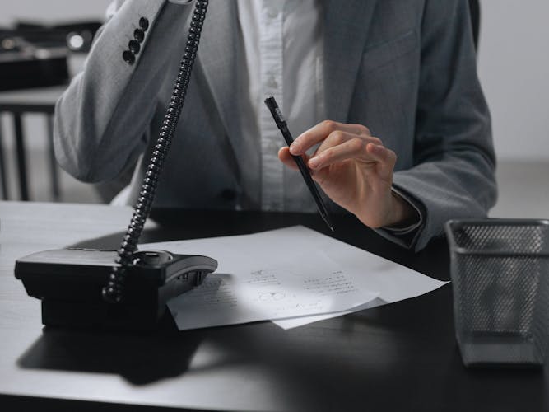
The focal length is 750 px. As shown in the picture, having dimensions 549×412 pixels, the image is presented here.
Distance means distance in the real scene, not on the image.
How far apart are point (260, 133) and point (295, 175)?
9 centimetres

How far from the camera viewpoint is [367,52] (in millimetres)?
1191

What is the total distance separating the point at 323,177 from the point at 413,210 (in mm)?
152

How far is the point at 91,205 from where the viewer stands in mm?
1118

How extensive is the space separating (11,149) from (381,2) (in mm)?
4233

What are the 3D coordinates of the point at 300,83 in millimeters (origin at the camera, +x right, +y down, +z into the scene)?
(41, -198, 1218)

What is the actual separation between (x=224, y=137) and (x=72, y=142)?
239 millimetres

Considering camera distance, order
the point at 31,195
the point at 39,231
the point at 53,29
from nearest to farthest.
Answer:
the point at 39,231 < the point at 53,29 < the point at 31,195

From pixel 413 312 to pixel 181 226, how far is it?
404 millimetres

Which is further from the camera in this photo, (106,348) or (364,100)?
(364,100)

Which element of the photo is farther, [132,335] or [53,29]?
[53,29]

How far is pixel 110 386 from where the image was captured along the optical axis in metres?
0.58

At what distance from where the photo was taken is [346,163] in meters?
0.88

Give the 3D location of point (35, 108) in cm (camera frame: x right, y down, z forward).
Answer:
(-66, -27, 208)

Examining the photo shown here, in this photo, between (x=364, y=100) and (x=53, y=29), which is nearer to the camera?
(x=364, y=100)

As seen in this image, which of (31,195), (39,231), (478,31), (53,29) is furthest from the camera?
(31,195)

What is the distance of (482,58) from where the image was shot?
4382 mm

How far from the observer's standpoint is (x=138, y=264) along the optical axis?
26.1 inches

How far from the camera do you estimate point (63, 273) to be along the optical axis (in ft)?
2.18

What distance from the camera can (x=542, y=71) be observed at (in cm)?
434

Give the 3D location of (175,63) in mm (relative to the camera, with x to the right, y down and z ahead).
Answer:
(-154, -221, 1175)

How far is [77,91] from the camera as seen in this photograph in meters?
1.09

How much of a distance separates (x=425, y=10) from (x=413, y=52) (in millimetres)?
74
